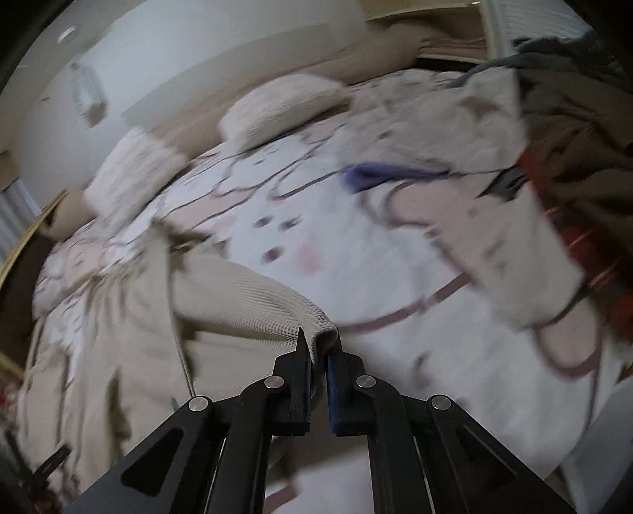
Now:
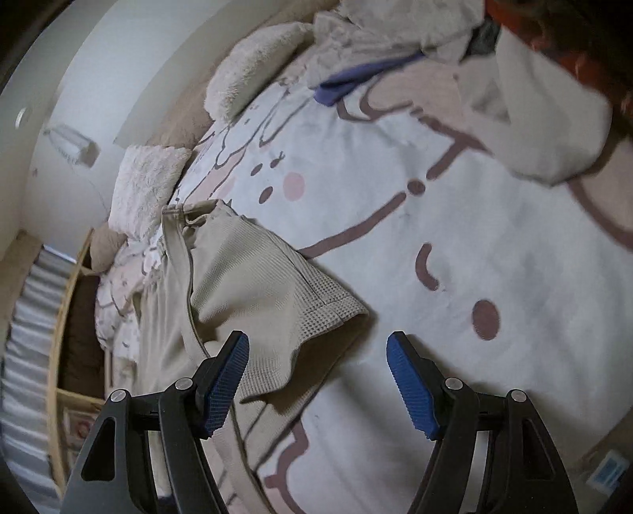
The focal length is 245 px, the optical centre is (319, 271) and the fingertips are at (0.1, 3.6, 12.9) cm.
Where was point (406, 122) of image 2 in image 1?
[422, 241]
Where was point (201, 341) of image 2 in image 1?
[183, 356]
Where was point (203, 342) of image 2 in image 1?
[183, 358]
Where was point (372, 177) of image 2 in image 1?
[384, 282]
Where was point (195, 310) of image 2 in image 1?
[180, 327]
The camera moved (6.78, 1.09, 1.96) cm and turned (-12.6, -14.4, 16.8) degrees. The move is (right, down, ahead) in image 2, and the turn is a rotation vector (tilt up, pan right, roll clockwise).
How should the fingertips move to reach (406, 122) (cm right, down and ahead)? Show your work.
Same point in image 1: (422, 241)
Lens distortion: too large to triangulate
Estimated depth ≈ 17.4 cm
Right of the camera ≈ 7.6 cm
Down from the camera ≈ -13.0 cm
From the fingertips = (right, down, depth) - fingertips = (7.6, -13.0, 17.4) - (0.1, 3.6, 12.9) = (7.5, -16.6, 4.5) cm
Between the fingers? no
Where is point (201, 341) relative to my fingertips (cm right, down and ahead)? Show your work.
Same point in image 1: (183, 356)
Lens distortion: large, but it has little effect on this depth
Corrected for the turn = (183, 356) rotated by (12.6, 14.4, -16.8) degrees = (278, 317)
Disparity in x = 278 - 201 = 77 px
Pixels from centre = 278 - 319 = -41 px
Depth = (focal length · move right - pixels from centre · move ahead) / disparity = (245 · 6.78 - (-41) · 1.96) / 77 = (1661.1 - (-80.36)) / 77 = 1741.46 / 77 = 22.6 cm
Right of the camera ≈ -12.2 cm
Down from the camera ≈ 7.2 cm
From the fingertips = (right, down, depth) - fingertips = (-12.2, 7.2, 22.6) - (0.1, 3.6, 12.9) = (-12.3, 3.6, 9.7) cm
Between the fingers? no
